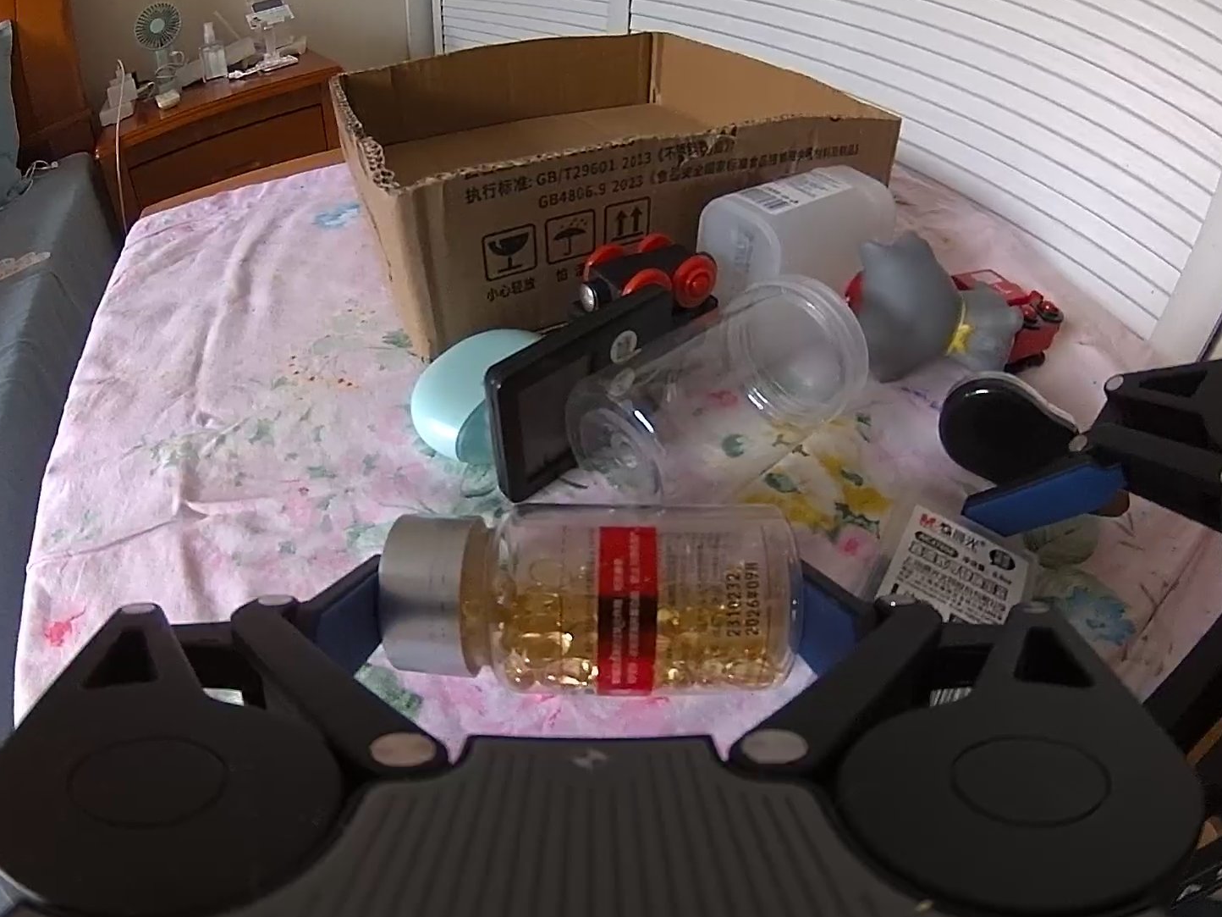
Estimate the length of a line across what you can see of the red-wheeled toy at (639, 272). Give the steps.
Physical size ≈ 4.6 cm
Edge pixels: (583, 273), (717, 271)
Size in the image = √((717 - 583)² + (273 - 271)²) = 134 px
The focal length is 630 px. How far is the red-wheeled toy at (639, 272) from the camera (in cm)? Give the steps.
Depth = focal length · physical size / size in the image = 630 · 4.6 / 134 = 21.6 cm
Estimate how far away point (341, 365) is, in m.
0.237
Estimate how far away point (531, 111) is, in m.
0.423
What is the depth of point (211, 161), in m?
0.886
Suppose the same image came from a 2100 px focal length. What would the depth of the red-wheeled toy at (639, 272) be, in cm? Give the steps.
Depth = focal length · physical size / size in the image = 2100 · 4.6 / 134 = 72.1 cm
